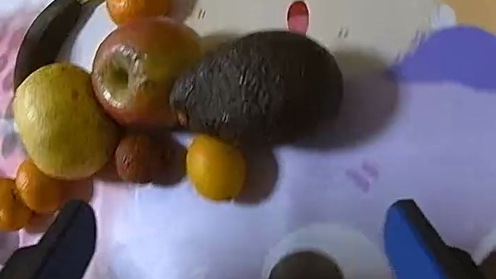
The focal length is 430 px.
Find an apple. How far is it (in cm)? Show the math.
Position in the image: (139, 62)
Opposite edges: (122, 124), (162, 17)
Apparent size = sqrt((162 - 122)^2 + (124 - 17)^2) = 114 px
True size ≈ 6.3 cm
Depth = focal length * true size / apparent size = 430 * 6.3 / 114 = 23.8 cm
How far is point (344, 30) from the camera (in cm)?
23.7
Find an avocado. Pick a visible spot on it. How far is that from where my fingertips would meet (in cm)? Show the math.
Where the fingertips would meet: at (244, 206), depth ≈ 12.9 cm
Avocado: at (267, 87), depth ≈ 18.5 cm
Forward = object depth - fingertip depth = 18.5 - 12.9 = 5.6 cm
Right of the fingertips ≈ 1.1 cm
Down from the fingertips ≈ -3.7 cm
Straight-line distance = sqrt(forward^2 + right^2 + down^2) = sqrt(5.6^2 + 1.1^2 + (-3.7)^2) = 6.8 cm
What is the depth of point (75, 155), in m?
0.236
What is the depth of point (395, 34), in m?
0.222
